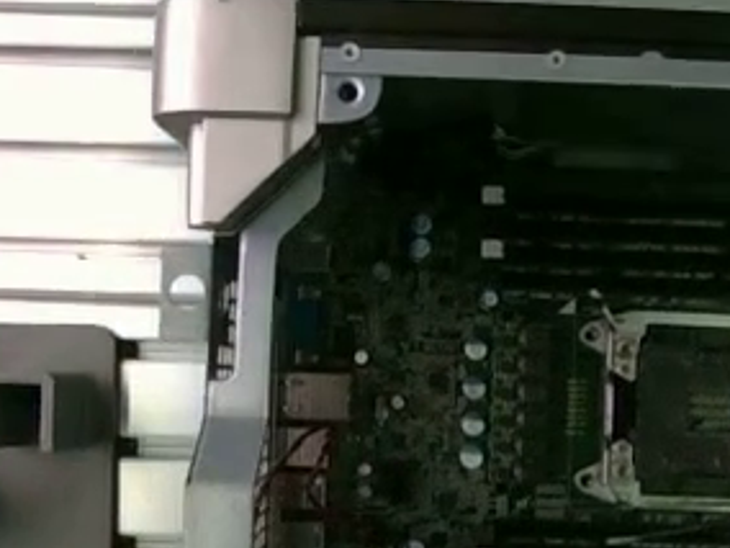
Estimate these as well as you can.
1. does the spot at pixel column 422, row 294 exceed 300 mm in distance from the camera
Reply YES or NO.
YES
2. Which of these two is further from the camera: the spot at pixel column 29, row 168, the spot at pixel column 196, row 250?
the spot at pixel column 29, row 168
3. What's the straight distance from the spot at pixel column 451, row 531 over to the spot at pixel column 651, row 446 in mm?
83 mm
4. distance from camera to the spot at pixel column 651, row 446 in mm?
380 mm
